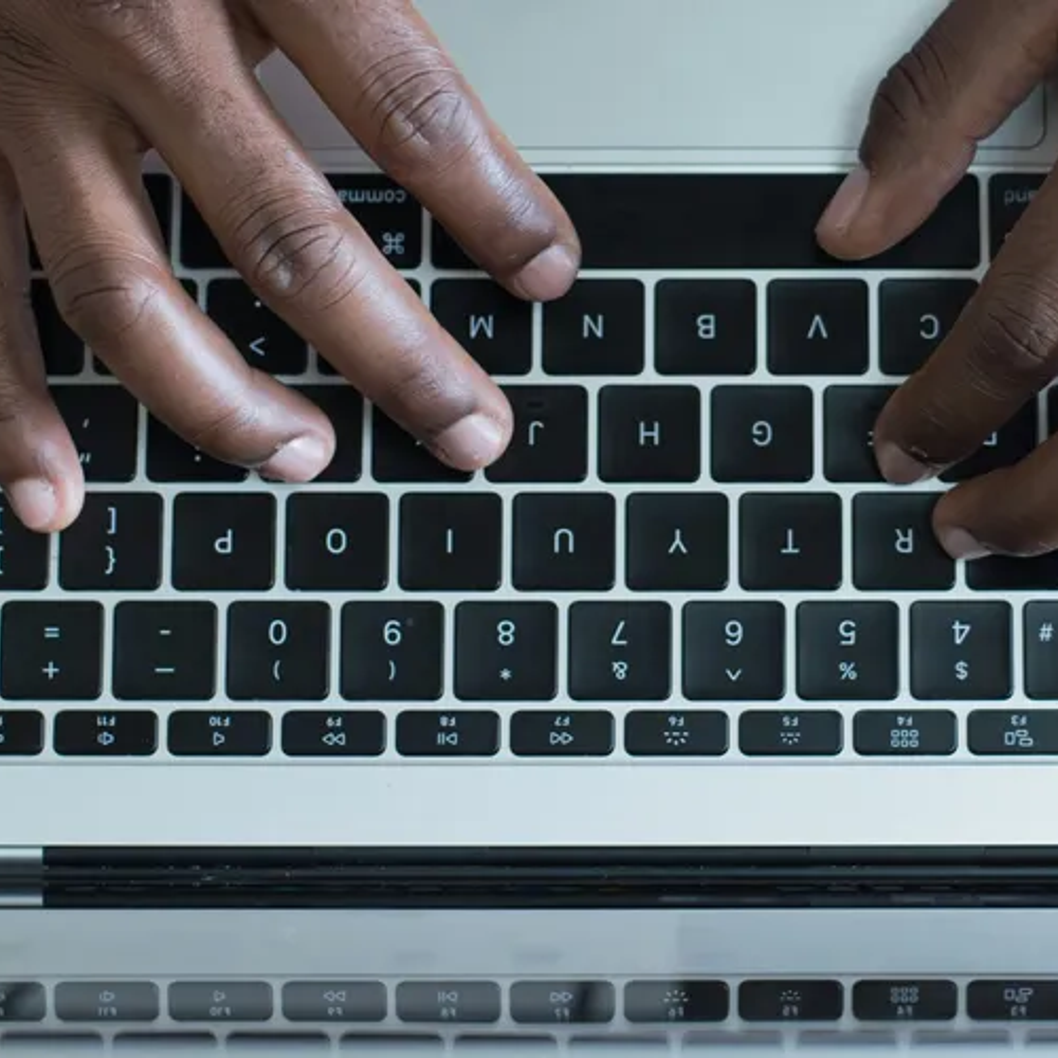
the spacebar long side: 9.2 centimetres
